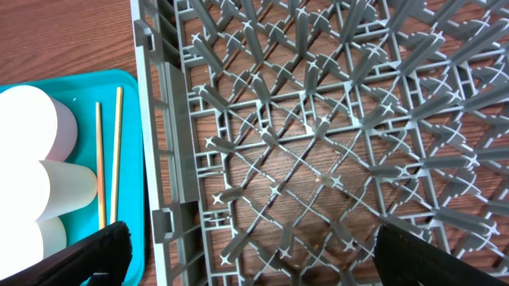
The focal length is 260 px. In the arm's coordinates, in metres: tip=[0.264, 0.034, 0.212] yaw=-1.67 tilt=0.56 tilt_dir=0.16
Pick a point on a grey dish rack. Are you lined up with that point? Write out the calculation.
Grey dish rack: pixel (364, 40)
Where the gripper would land: (281, 191)
Offset right in the image ≈ 0.097 m
Offset up in the image ≈ 0.177 m
Image right, in the arm's axes = (cos(yaw), sin(yaw)) = (cos(-1.67), sin(-1.67)) = (-0.099, -0.995)
Image up, in the arm's axes = (-sin(yaw), cos(yaw)) = (0.995, -0.099)
Move = offset right × image right + offset up × image up = 0.097 × (-0.099, -0.995) + 0.177 × (0.995, -0.099) = (0.167, -0.114) m
Target = tip + move = (0.264, 0.034) + (0.167, -0.114) = (0.431, -0.080) m
Distance to move = √(0.167² + (-0.114)²) = 0.202 m
Lined up (within 0.02 m)? 0.202 ≥ 0.02, so no
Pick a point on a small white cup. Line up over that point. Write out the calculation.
Small white cup: pixel (48, 187)
Where the gripper would land: (281, 191)
Offset right in the image ≈ -0.241 m
Offset up in the image ≈ 0.003 m
Image right, in the arm's axes = (cos(yaw), sin(yaw)) = (cos(-1.67), sin(-1.67)) = (-0.099, -0.995)
Image up, in the arm's axes = (-sin(yaw), cos(yaw)) = (0.995, -0.099)
Move = offset right × image right + offset up × image up = -0.241 × (-0.099, -0.995) + 0.003 × (0.995, -0.099) = (0.027, 0.239) m
Target = tip + move = (0.264, 0.034) + (0.027, 0.239) = (0.291, 0.273) m
Distance to move = √(0.027² + 0.239²) = 0.241 m
Lined up to begin with (within 0.02 m)? 0.241 ≥ 0.02, so no
